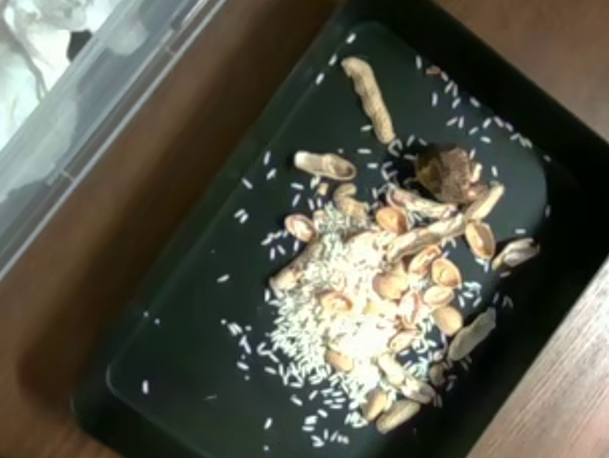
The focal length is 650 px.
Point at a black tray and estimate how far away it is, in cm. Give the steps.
Pixel: (182, 427)
Endpoints: (214, 183), (507, 393)
Size in pixels = √((507 - 214)² + (393 - 183)²) = 360 px
Real size ≈ 19.5 cm
Depth = focal length × real size / size in pixels = 650 × 19.5 / 360 = 35.2 cm
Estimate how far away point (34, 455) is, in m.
0.353
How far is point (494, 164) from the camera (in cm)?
36.1
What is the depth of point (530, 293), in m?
0.367
